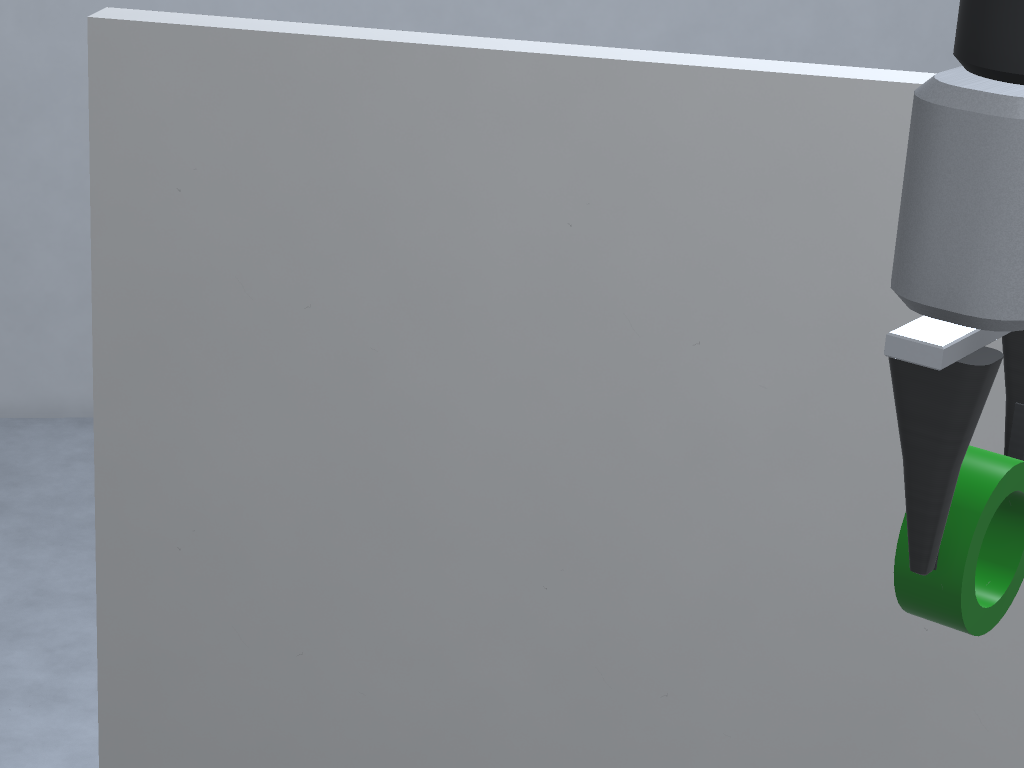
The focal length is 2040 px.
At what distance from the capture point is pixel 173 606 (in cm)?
73.6

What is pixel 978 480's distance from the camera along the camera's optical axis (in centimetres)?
52.0

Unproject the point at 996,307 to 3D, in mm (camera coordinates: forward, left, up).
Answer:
(480, -114, 18)

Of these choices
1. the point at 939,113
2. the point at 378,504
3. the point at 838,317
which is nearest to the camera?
the point at 939,113

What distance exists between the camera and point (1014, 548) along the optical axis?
0.547 metres

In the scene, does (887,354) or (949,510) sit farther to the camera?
(949,510)

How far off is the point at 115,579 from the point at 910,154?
36.7cm

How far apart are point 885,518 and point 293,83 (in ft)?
0.806

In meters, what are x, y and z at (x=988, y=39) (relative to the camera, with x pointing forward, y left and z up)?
(0.479, -0.112, 0.081)

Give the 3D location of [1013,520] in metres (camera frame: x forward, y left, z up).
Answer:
(0.546, -0.134, -0.037)

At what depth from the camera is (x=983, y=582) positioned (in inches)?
21.50

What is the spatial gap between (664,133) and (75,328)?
2.410 metres

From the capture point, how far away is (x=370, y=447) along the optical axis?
2.314 feet

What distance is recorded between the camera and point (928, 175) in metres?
0.480

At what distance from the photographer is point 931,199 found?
481 mm

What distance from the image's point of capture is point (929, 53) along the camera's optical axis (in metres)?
3.028

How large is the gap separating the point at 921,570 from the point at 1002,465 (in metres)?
0.037

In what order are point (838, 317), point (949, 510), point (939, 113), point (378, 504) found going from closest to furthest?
point (939, 113)
point (949, 510)
point (838, 317)
point (378, 504)

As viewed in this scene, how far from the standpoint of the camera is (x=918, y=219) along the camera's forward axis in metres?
0.485

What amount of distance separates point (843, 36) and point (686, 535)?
7.884 feet

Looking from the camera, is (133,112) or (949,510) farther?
(133,112)

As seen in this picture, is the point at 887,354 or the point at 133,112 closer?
the point at 887,354

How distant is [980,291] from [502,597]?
0.923 feet
